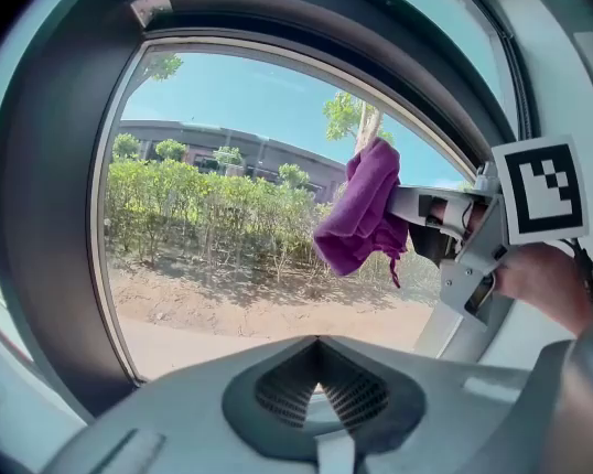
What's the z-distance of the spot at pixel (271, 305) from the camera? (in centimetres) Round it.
93 centimetres

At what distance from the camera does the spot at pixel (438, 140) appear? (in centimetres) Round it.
21 centimetres

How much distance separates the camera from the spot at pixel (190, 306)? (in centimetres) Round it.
74 centimetres

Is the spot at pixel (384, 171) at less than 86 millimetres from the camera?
no

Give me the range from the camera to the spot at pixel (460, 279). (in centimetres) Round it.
11 centimetres

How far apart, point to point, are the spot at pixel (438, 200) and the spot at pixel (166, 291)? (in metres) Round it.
1.13 metres

